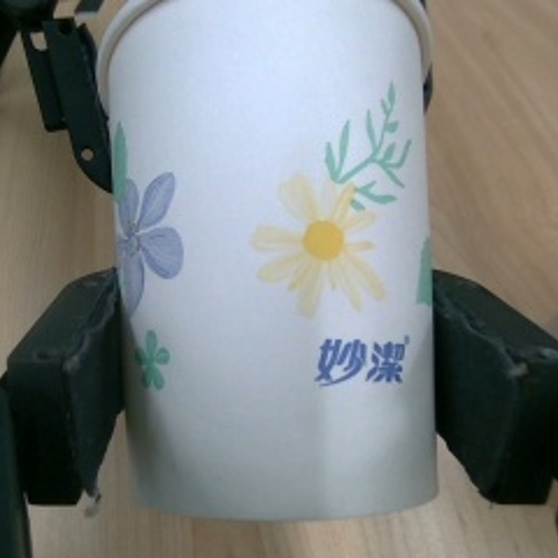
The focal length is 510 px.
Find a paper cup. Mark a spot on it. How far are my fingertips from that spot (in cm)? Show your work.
Where the fingertips would meet: pixel (266, 308), depth ≈ 11.2 cm
Paper cup: pixel (263, 91), depth ≈ 7.6 cm
Ahead = object depth − fingertip depth = 7.6 − 11.2 = -3.6 cm
Right of the fingertips ≈ -0.3 cm
Down from the fingertips ≈ -3.5 cm
Straight-line distance = √(ahead² + right² + down²) = √((-3.6)² + (-0.3)² + (-3.5)²) = 5.0 cm
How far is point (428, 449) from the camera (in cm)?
8.3
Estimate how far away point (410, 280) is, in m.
0.081
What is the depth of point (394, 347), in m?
0.079
